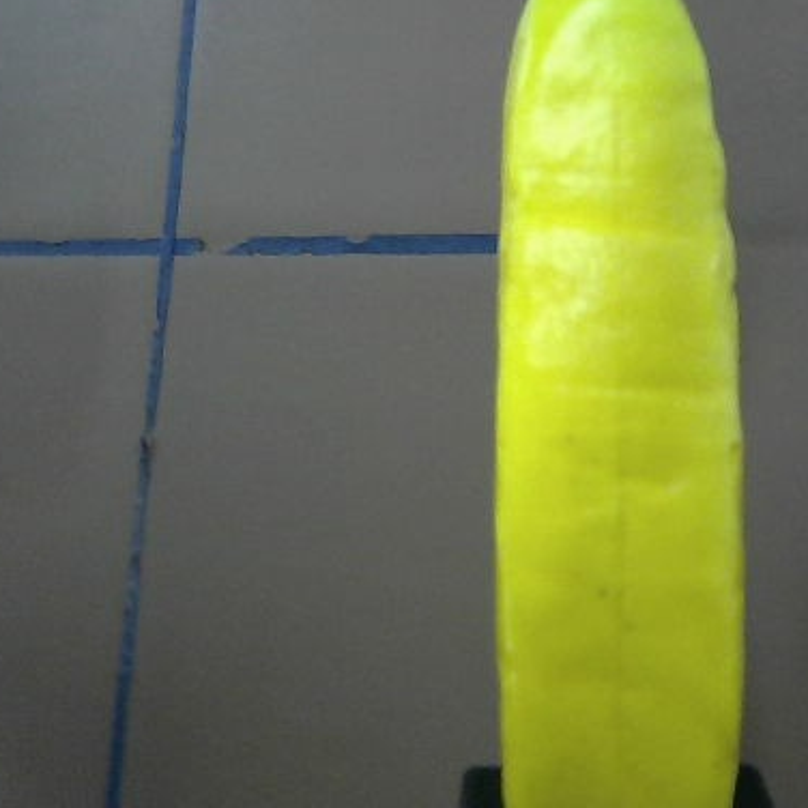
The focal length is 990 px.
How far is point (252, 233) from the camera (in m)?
0.542
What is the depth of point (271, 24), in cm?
55.5
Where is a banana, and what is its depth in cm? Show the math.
Location: (615, 411)
Edges: (499, 364), (738, 364)
Apparent size = 738 - 499 = 239 px
Physical size ≈ 3.4 cm
Depth = focal length · physical size / apparent size = 990 · 3.4 / 239 = 14.1 cm
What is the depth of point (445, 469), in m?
0.470
